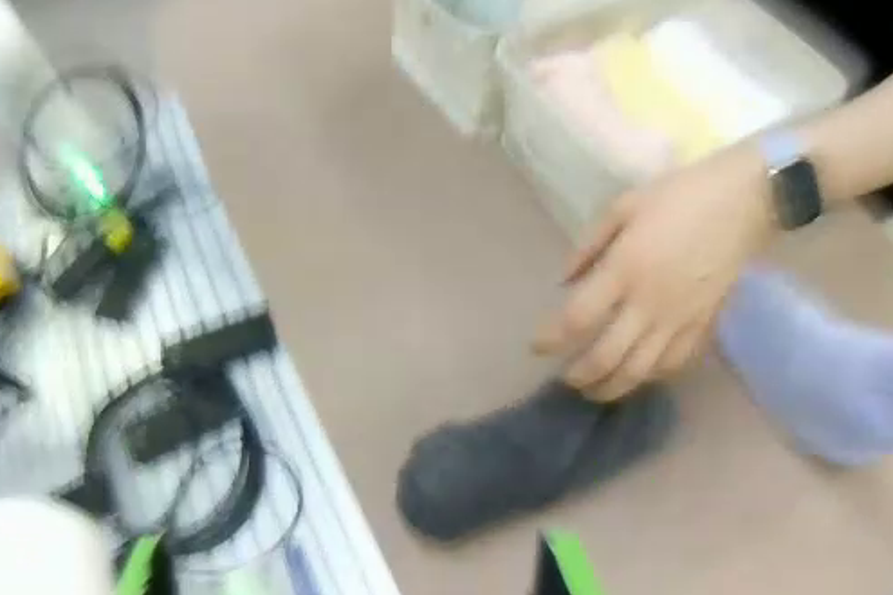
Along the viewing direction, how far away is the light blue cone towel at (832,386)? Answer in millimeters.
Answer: 367 millimeters.
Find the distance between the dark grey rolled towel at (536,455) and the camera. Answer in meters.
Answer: 0.430 meters.
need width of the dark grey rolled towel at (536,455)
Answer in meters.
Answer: 0.077 meters.
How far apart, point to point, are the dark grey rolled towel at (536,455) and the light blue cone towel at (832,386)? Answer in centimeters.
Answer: 21.8 centimeters.
